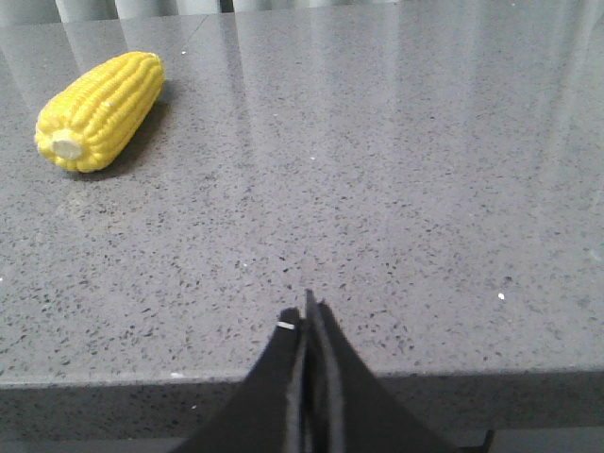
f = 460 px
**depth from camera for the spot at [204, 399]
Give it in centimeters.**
Around 17.2 cm.

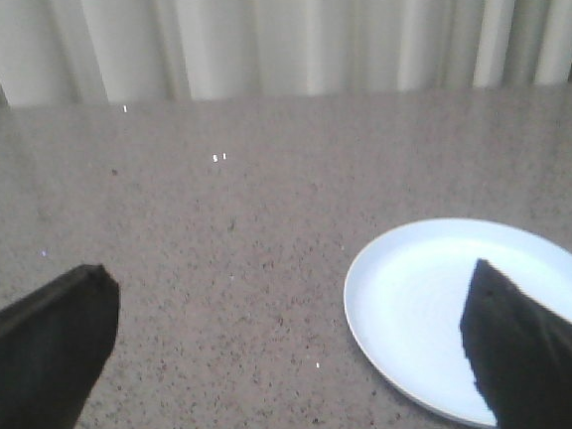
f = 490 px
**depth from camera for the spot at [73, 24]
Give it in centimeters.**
Around 68.1 cm.

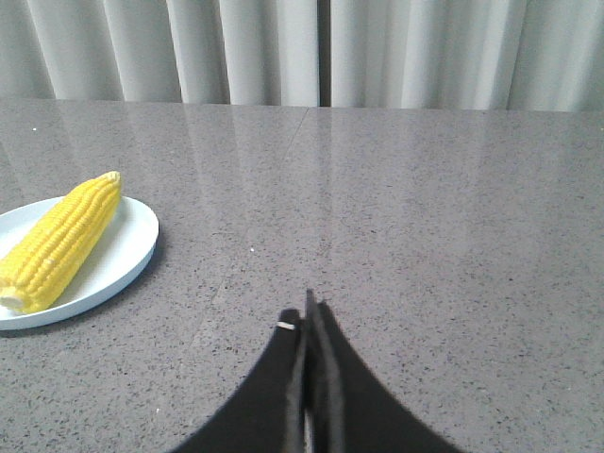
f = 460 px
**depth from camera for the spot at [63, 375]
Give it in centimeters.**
Around 31.8 cm.

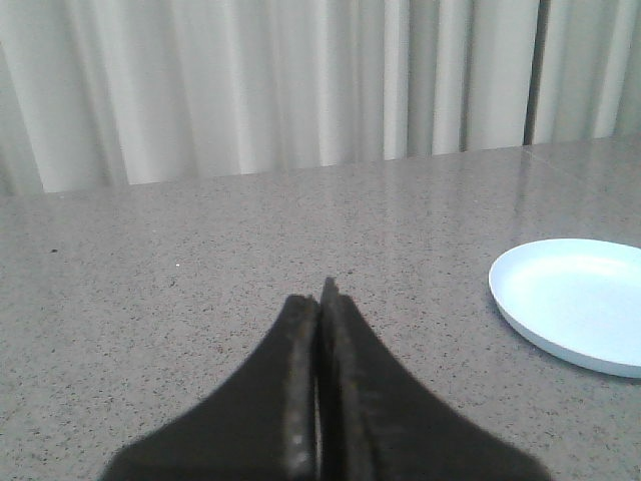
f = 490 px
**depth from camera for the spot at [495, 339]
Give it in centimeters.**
Around 39.9 cm.

